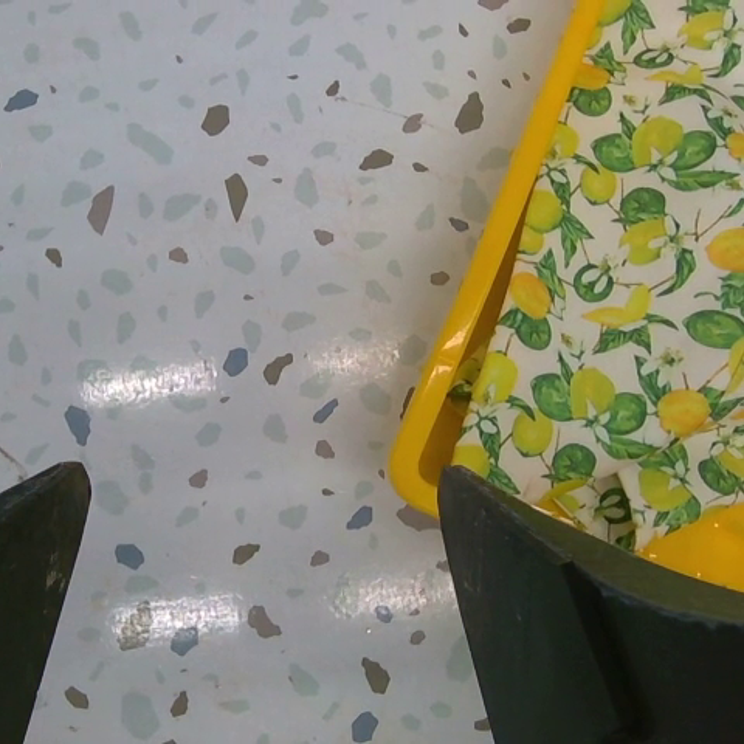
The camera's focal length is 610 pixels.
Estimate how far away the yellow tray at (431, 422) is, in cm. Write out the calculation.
Actual size ≈ 20.1 cm
Edge pixels: (408, 500), (547, 76)
Size in the image = √((547 − 408)² + (500 − 76)²) = 446 px
Depth = focal length × actual size / size in the image = 610 × 20.1 / 446 = 27.5 cm
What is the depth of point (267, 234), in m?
0.326
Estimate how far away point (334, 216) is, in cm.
32.6
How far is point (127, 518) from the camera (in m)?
0.312
